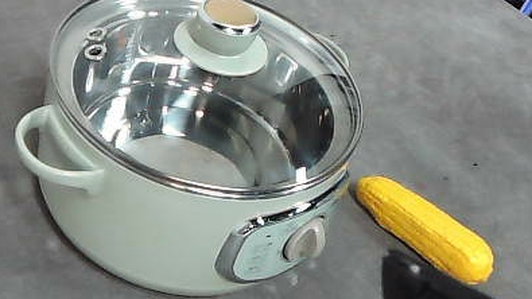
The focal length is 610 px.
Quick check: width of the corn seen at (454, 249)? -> around 4.2 centimetres
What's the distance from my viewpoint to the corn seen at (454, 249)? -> around 52.2 centimetres
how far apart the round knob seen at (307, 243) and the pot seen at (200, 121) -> around 18.6 centimetres
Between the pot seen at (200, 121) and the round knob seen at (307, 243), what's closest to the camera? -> the round knob
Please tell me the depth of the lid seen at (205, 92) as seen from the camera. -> around 55.6 centimetres
